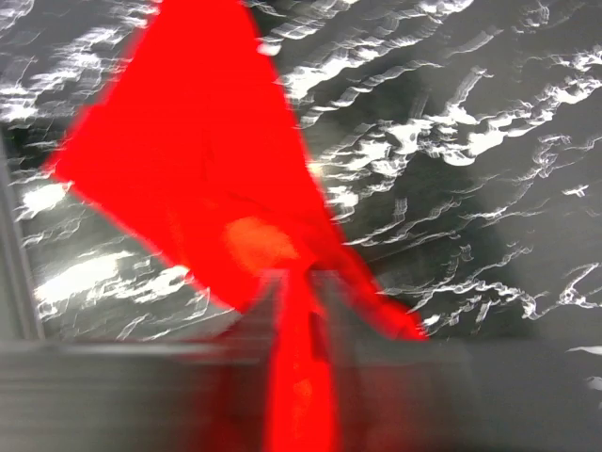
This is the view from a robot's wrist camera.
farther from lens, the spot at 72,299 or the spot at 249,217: the spot at 72,299
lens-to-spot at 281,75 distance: 38.0 centimeters
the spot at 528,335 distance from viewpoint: 30.7 centimeters
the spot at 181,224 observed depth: 39.2 centimeters
